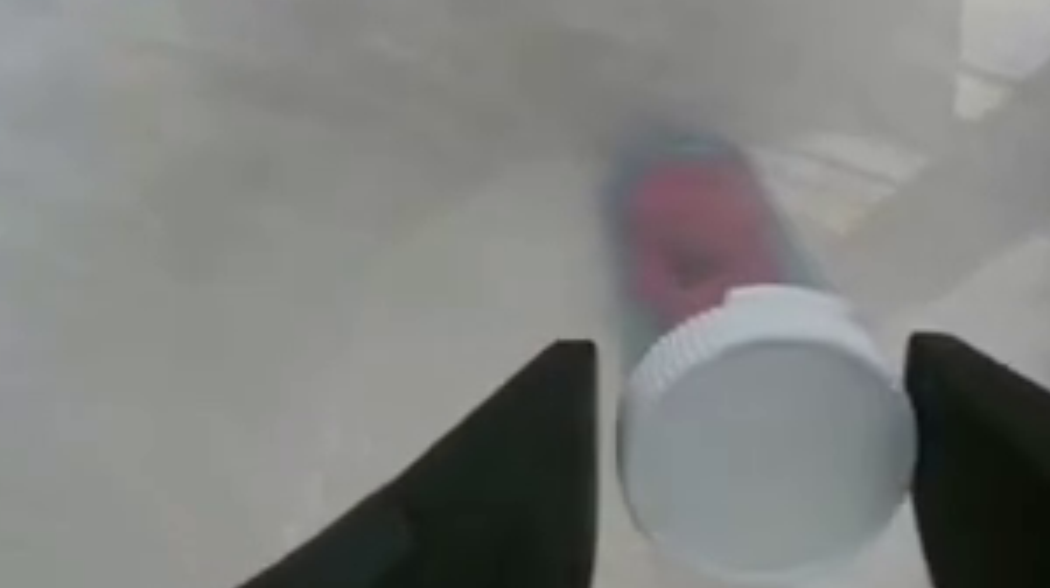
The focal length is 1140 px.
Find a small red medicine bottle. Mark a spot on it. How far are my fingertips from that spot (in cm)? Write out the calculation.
Where the fingertips would meet: pixel (776, 398), depth ≈ 10.9 cm
Small red medicine bottle: pixel (680, 225), depth ≈ 16.0 cm
Ahead = object depth - fingertip depth = 16.0 - 10.9 = 5.1 cm
Right of the fingertips ≈ -0.8 cm
Down from the fingertips ≈ -1.5 cm
Distance = √(ahead² + right² + down²) = √(5.1² + (-0.8)² + (-1.5)²) = 5.4 cm
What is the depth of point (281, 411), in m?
0.170
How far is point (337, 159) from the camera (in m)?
0.155
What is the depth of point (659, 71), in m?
0.152
